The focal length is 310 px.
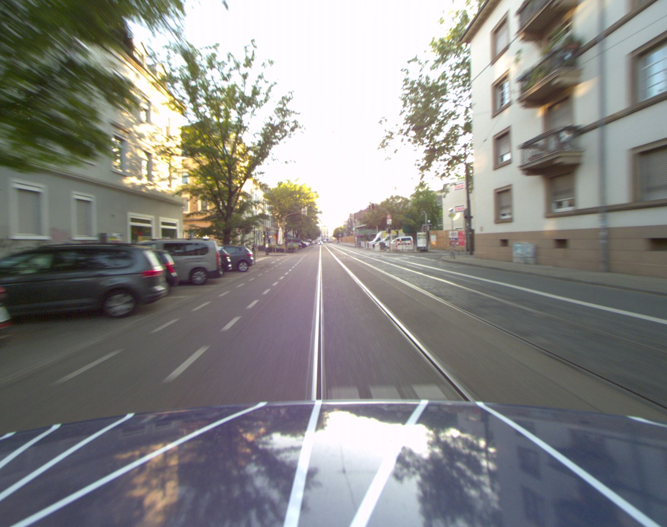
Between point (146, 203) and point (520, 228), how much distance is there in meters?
21.4

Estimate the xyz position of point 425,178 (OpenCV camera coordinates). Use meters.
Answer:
(7.90, -7.46, 27.37)

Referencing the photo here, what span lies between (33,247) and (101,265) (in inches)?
299

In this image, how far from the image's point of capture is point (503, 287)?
1048 cm

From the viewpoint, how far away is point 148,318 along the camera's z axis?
7.31 m

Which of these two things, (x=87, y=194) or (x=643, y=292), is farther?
(x=87, y=194)

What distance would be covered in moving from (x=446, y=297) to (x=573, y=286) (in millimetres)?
4963

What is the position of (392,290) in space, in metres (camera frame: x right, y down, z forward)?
(1.87, 0.84, 10.42)

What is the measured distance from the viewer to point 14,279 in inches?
238

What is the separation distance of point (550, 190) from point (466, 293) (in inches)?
345

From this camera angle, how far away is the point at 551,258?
14.8 m

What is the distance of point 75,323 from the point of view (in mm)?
6817

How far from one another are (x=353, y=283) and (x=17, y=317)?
9383 mm

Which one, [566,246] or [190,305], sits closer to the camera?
[190,305]

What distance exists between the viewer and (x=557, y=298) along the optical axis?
8.63 m

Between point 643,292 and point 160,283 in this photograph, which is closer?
point 160,283

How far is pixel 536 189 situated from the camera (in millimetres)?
15528

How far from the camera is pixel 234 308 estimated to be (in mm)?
8159

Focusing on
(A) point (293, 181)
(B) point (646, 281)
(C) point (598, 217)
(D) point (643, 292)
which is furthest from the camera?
(A) point (293, 181)

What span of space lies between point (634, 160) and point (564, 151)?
2.37 m

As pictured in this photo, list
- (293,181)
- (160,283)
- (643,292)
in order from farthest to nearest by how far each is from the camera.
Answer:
(293,181) > (643,292) > (160,283)

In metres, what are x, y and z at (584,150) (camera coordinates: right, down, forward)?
(9.81, -4.45, 12.58)

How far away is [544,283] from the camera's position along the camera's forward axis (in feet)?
37.2
